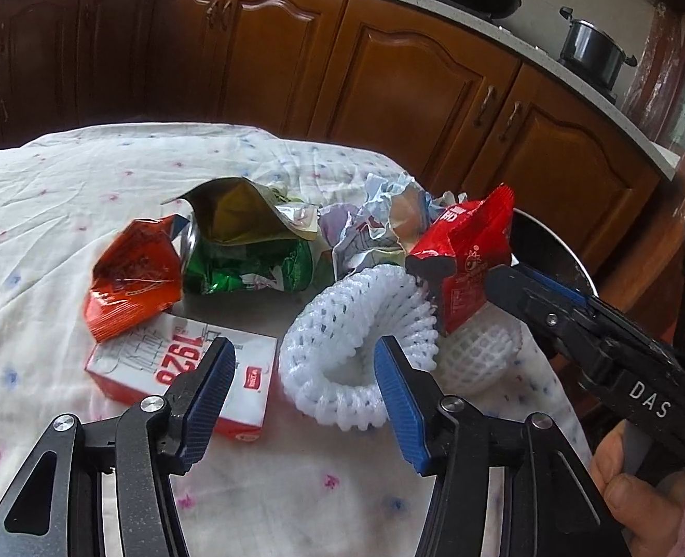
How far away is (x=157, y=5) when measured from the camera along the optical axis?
2.590ft

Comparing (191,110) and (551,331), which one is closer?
(551,331)

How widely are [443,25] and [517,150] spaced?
0.341 m

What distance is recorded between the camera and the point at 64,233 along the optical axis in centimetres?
16.8

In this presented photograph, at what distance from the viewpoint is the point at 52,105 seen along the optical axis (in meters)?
0.707

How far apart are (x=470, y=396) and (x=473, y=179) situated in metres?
0.674

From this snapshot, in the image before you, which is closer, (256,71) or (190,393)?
(190,393)

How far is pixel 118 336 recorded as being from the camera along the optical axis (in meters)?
0.120

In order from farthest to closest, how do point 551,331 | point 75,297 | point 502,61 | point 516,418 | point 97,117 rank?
1. point 97,117
2. point 502,61
3. point 516,418
4. point 75,297
5. point 551,331

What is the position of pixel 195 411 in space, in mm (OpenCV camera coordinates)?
(-38, 36, 73)

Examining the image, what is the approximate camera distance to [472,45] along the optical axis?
0.545 meters

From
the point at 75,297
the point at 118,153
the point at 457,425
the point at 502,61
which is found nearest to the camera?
the point at 457,425

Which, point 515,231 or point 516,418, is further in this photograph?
point 515,231

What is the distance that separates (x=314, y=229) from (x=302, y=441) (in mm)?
112

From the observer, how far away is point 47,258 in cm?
15.0

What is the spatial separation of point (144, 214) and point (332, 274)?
156 millimetres

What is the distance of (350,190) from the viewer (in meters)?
0.326

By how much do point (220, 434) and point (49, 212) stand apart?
0.726 ft

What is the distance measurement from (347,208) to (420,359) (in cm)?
9.7

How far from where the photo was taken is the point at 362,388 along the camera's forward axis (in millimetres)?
128

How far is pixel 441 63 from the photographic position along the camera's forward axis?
0.605m

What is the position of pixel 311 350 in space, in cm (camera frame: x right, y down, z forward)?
(-1.2, 2.8, 12.3)

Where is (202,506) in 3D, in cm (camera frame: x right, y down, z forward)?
(-5.9, 10.6, 10.9)
